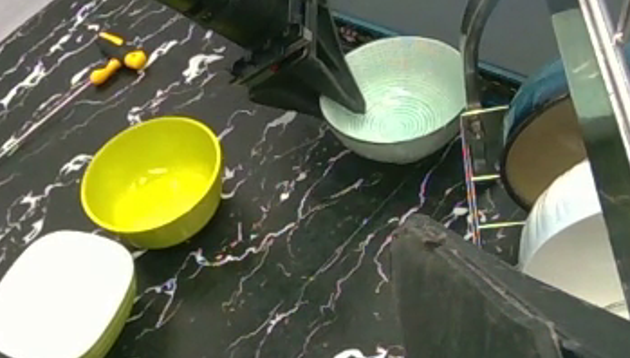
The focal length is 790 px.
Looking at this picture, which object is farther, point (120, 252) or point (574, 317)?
point (120, 252)

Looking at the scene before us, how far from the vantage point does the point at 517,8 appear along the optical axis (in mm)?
629

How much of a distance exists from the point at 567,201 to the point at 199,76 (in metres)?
0.417

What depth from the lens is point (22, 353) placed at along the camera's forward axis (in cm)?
50.7

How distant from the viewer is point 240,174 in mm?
636

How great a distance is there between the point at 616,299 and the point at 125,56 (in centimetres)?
50.5

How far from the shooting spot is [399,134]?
575 mm

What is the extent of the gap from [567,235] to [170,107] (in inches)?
16.38

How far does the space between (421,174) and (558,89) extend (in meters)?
0.189

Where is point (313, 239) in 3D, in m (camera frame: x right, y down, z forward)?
(-0.003, 0.044, 0.578)

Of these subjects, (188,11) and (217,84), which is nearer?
(188,11)

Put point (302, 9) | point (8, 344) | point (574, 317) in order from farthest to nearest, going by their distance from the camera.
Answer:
point (302, 9), point (8, 344), point (574, 317)

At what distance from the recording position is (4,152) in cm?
71.7

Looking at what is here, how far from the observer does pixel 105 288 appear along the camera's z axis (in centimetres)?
53.1

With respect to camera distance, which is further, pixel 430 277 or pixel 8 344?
pixel 8 344

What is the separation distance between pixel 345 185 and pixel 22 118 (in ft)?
1.142

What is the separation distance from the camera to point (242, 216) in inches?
23.92

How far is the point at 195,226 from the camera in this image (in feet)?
1.888

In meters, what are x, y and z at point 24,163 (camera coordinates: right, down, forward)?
(-0.272, -0.014, 0.704)

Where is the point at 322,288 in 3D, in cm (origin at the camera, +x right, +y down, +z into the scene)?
(0.3, 7.5, 55.1)

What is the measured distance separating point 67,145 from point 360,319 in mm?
335

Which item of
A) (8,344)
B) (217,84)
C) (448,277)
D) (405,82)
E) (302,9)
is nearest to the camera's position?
(448,277)

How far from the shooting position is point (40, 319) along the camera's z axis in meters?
0.527
